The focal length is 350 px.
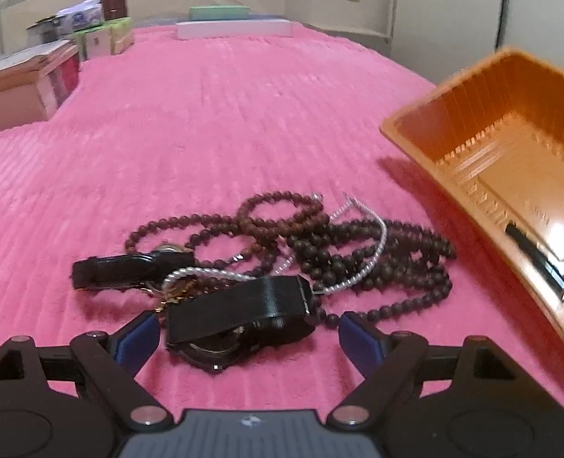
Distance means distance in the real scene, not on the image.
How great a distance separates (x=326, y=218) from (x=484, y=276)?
0.121 metres

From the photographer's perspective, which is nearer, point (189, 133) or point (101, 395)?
point (101, 395)

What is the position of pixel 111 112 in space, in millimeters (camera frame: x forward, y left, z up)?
(407, 226, 159)

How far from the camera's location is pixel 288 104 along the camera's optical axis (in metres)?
0.430

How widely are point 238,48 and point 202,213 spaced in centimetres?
63.6

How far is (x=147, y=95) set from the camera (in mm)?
457

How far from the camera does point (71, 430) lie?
1.86 inches

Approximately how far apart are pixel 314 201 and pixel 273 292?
0.115 metres

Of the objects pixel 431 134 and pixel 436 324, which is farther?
pixel 431 134

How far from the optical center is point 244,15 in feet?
3.113

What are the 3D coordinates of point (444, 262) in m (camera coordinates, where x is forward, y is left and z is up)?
(0.220, -0.113, -0.022)

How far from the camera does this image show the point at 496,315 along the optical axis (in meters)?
0.183

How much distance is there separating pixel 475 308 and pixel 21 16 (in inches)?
82.45

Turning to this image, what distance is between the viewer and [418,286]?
0.198 m

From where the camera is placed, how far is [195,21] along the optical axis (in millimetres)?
895

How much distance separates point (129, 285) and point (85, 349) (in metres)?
0.098

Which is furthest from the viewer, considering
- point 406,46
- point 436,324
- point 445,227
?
point 406,46

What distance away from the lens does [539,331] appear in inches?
6.75

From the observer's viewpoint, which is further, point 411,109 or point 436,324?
point 411,109

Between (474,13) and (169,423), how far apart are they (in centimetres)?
173.8

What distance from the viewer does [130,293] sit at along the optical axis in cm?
18.3

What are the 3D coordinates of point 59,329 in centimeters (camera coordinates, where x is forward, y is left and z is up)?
(15.7, 12.2, -5.6)

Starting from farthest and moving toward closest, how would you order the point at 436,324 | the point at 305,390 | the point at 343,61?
the point at 343,61 → the point at 436,324 → the point at 305,390
